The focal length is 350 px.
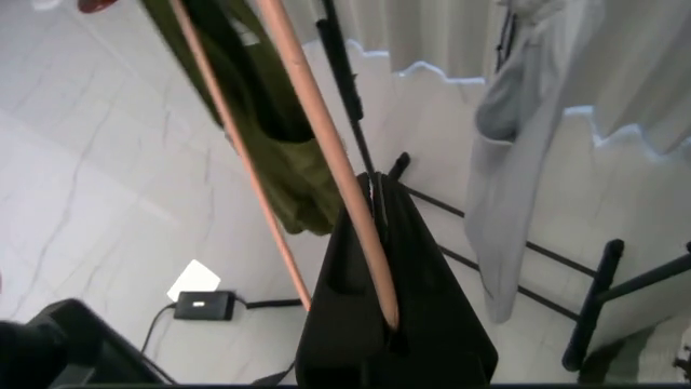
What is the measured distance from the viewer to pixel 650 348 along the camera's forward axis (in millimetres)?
650

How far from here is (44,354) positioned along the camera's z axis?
403 mm

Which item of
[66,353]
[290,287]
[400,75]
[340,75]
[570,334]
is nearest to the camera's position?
[66,353]

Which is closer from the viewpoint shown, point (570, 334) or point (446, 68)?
point (570, 334)

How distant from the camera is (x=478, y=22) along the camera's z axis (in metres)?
1.173

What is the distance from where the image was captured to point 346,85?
79.1 centimetres

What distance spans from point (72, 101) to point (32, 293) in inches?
44.43

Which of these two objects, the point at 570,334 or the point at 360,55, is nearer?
the point at 570,334

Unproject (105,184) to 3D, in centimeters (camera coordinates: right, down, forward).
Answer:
(-111.9, -4.5, 161.5)

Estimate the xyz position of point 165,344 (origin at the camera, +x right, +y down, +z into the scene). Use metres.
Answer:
(-0.622, 0.525, 1.203)

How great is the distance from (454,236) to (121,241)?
1.335 m

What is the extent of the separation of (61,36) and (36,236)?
155.0cm

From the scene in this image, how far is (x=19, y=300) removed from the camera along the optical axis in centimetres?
140.9

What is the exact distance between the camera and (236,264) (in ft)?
4.241

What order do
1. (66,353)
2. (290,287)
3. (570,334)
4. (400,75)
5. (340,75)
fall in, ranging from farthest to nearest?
(400,75) → (290,287) → (570,334) → (340,75) → (66,353)

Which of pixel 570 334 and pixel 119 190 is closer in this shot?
pixel 570 334

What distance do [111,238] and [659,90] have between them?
201.5cm

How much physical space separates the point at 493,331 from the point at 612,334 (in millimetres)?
302

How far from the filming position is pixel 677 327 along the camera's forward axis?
0.597m

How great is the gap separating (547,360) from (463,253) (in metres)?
0.375

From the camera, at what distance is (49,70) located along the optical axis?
85.12 inches

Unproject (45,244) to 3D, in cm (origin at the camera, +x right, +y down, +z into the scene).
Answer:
(-132.3, 22.6, 152.0)

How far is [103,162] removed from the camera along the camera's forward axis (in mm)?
1687
